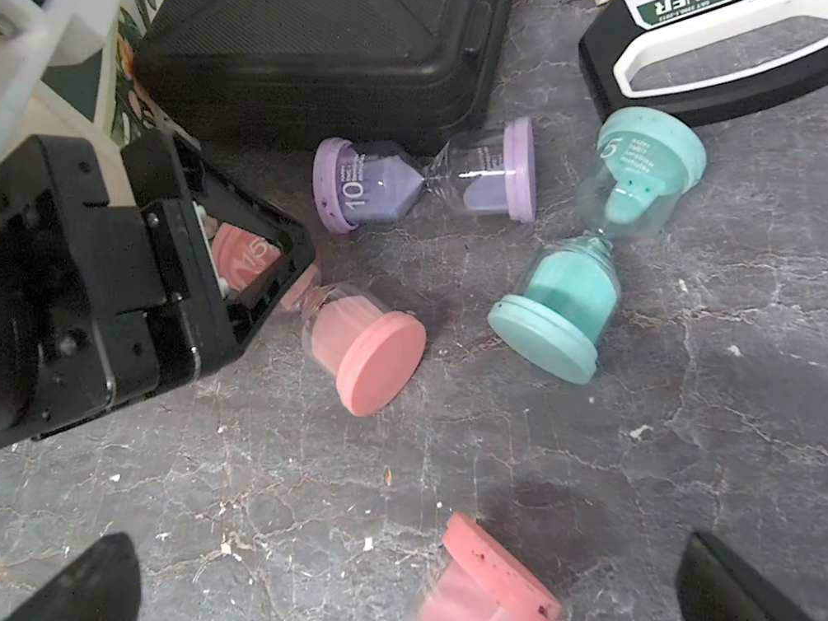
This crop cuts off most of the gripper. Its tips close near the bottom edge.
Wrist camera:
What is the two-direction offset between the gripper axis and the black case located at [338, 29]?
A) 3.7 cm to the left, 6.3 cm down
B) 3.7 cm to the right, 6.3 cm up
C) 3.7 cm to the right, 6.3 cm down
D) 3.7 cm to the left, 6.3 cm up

D) 3.7 cm to the left, 6.3 cm up

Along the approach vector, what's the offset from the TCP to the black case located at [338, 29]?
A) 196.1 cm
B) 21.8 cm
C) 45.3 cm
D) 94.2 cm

B) 21.8 cm

